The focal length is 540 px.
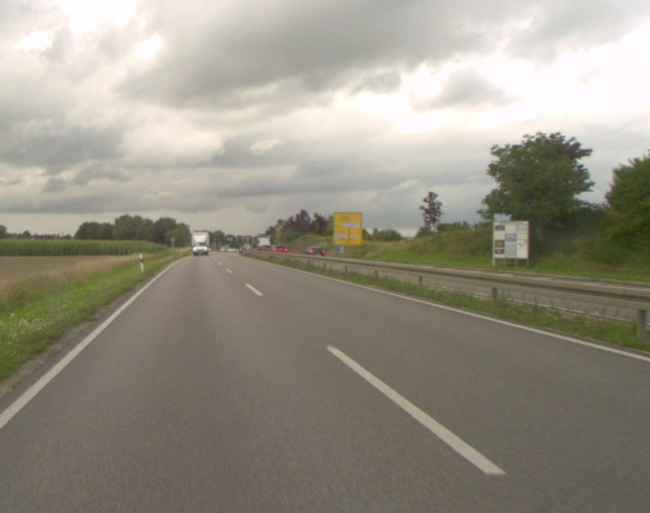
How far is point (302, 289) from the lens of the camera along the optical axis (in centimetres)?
1833

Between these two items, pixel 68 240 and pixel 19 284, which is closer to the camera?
pixel 19 284

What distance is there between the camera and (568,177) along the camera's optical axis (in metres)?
41.9

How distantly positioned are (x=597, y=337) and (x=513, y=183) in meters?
33.6

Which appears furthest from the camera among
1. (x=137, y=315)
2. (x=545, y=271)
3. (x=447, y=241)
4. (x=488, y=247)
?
(x=447, y=241)

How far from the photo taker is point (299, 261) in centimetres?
3707

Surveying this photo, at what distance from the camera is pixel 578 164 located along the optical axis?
46842 mm

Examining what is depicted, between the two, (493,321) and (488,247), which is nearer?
(493,321)

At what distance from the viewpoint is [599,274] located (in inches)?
1418

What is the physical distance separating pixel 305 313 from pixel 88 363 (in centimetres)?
596

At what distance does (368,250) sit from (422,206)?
13768 millimetres

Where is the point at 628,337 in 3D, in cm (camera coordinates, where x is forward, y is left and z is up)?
(945, -421, -118)

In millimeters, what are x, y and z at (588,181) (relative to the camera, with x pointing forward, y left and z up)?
(42290, -16616, 5069)

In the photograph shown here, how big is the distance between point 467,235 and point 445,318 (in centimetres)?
4817

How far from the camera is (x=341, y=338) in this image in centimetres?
941

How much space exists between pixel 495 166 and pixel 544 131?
4162mm

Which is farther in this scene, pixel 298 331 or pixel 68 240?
pixel 68 240

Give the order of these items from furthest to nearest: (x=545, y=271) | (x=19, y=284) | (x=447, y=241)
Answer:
(x=447, y=241) > (x=545, y=271) > (x=19, y=284)

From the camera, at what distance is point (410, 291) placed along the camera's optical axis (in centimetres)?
1630

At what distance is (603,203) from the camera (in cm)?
4198

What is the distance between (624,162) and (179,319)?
33.0 m

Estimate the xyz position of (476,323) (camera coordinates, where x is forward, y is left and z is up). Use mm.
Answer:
(11447, -2635, -1265)

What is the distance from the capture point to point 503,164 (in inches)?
1737
